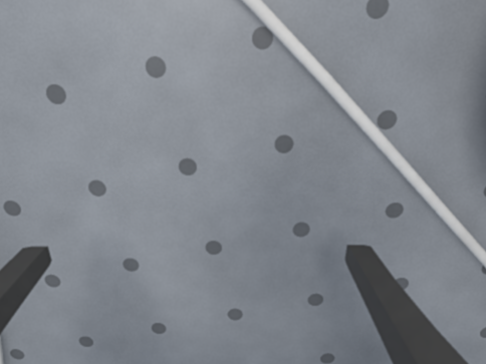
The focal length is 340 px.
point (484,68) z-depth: 5.0 inches.
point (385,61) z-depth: 5.0 inches.
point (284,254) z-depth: 6.2 inches.
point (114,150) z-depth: 5.4 inches.
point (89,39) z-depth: 4.8 inches.
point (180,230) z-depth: 6.0 inches.
